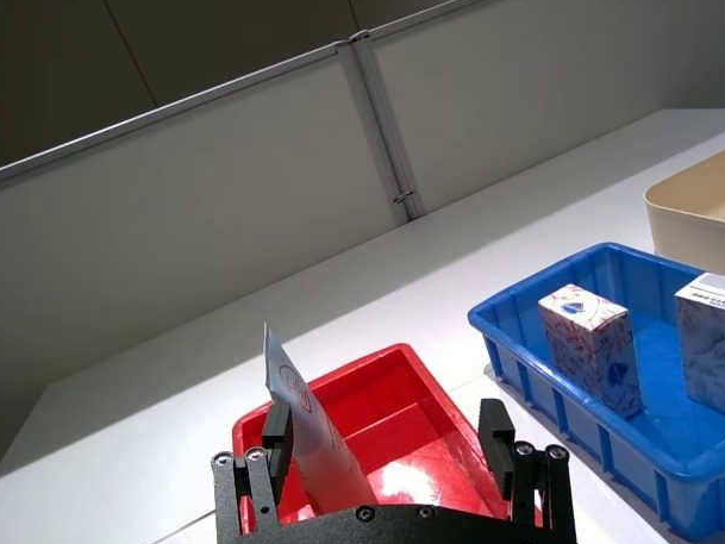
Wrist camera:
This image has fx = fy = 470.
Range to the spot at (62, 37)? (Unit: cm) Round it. Roughly 303 centimetres.
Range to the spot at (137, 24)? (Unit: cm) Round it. Roughly 307 centimetres.
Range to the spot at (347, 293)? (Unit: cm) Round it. Roughly 73 centimetres.
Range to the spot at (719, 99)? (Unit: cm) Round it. Roughly 103 centimetres.
